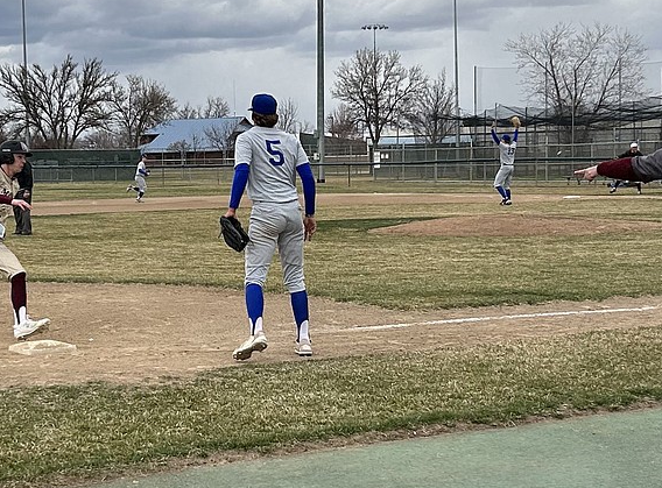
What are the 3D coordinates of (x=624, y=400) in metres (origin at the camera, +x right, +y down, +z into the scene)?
(1.82, 0.97, 7.13)

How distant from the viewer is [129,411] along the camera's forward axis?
674 centimetres

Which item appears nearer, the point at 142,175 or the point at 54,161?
the point at 142,175

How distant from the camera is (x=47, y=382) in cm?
772

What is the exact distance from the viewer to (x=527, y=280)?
45.7ft

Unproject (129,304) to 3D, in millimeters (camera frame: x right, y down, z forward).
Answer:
(-2212, 665, 12148)

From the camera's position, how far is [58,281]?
14.5 meters

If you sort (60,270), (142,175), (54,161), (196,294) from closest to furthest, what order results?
(196,294) < (60,270) < (142,175) < (54,161)

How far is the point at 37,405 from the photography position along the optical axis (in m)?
6.90

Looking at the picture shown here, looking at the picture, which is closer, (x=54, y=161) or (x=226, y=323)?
(x=226, y=323)

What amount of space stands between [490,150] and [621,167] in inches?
1932

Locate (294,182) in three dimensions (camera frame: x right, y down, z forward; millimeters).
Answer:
(-292, -489, 8728)

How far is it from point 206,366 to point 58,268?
337 inches

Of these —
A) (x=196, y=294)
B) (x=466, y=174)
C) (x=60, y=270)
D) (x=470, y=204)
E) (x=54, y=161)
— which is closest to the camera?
(x=196, y=294)

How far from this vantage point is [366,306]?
11.8 metres

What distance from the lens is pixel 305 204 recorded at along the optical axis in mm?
8660

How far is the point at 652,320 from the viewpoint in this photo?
1049 cm

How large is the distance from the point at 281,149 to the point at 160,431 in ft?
9.49

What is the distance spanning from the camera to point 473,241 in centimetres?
2000

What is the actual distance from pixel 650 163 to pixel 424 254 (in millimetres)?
10072

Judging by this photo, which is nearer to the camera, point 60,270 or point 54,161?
point 60,270

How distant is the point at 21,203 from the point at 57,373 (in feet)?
7.51

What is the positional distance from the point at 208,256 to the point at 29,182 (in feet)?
28.8
